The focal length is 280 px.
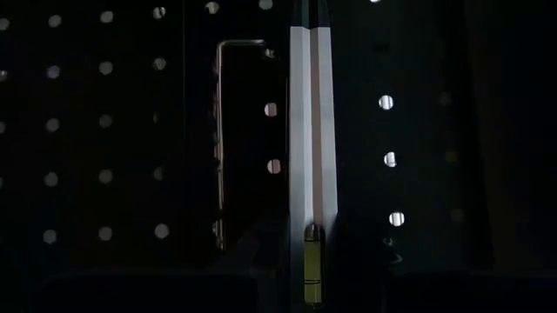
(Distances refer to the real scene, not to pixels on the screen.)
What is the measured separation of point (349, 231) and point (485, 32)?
15.9 centimetres

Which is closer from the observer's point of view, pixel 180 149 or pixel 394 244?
pixel 394 244

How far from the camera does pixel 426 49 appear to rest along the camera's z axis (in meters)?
0.162

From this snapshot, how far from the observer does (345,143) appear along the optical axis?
158 millimetres

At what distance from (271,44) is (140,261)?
5.58 inches

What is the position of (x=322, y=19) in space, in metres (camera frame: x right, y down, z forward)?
(0.016, -0.052, 0.106)

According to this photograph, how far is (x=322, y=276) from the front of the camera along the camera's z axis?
0.280 feet

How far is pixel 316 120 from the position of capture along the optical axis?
0.320 ft

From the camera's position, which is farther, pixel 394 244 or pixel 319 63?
pixel 319 63

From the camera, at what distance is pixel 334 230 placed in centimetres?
8.9

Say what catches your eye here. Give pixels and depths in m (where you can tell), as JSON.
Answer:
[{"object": "thin wire bracket", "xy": [220, 136]}, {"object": "yellow-green vial", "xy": [312, 264], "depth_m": 0.086}]

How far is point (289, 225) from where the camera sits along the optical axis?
0.275 feet

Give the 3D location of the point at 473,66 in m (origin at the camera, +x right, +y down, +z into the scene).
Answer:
(0.109, -0.052, 0.160)

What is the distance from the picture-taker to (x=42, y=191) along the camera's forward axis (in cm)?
16.0

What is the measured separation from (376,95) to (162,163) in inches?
4.99

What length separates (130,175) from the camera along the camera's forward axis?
0.523ft

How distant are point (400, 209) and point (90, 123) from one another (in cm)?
18.2

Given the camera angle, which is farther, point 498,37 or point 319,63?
point 498,37
